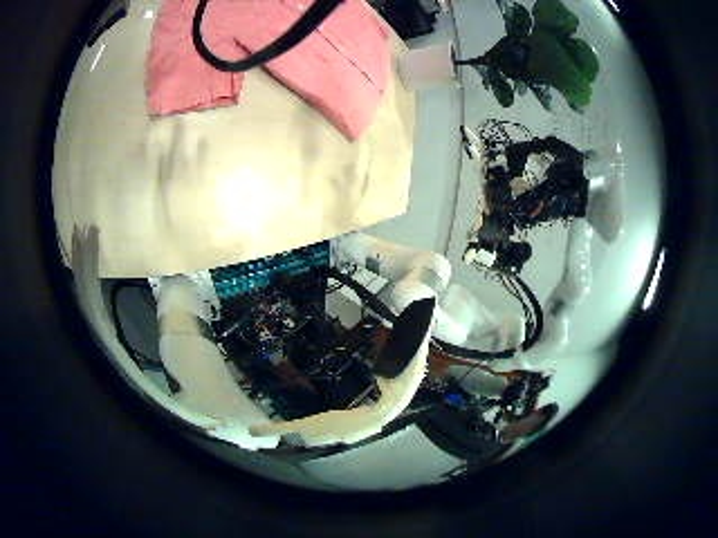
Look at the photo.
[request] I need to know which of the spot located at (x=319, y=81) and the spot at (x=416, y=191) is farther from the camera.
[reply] the spot at (x=416, y=191)
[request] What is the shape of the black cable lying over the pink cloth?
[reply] Curved, like a loop
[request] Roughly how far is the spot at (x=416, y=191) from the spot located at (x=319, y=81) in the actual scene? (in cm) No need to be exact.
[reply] 102 centimeters
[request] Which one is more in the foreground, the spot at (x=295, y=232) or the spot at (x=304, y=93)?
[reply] the spot at (x=304, y=93)
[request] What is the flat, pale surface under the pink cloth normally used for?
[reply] Putting things on
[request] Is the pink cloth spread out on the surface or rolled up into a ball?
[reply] Spread out
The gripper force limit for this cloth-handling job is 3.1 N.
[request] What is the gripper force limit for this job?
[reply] The gripper force limit is 3.1 N.
